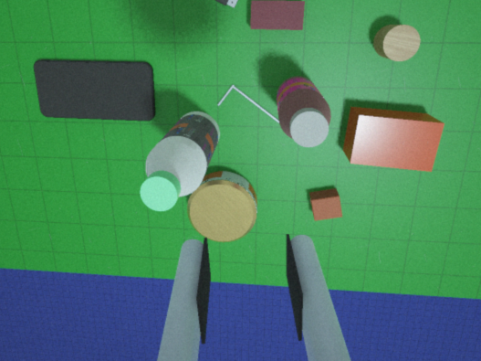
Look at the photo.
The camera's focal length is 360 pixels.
Q: Which is more near to the fingers, the bottle at 303,111 or the can at 223,207? Tell me briefly.
A: The closer one is the bottle.
Q: How far is the block at 392,139 from the end effector fingertips? Tell me briefly.
A: 29.4 centimeters, roughly.
Q: how far ahead along the gripper direction is the cylinder at 397,42
Tell me briefly.
A: It's 25.4 centimeters.
Q: Which one's closer to my fingers, the bottle at 180,161 or the hex key? Tell me briefly.
A: The bottle — that one's closer.
Q: Is the cylinder at 397,42 left or right of the robot hand? Tell me briefly.
A: I'm going with right.
Q: Across and up/down, how far is the block at 277,15 from where the TCP is pointing? Tell me briefly.
A: Just 3.8 centimeters to the right and 7.8 centimeters up.
Q: How far would my fingertips travel in a straight line to get to pixel 124,265? Tell me briefly.
A: The gap is 42.8 centimeters.
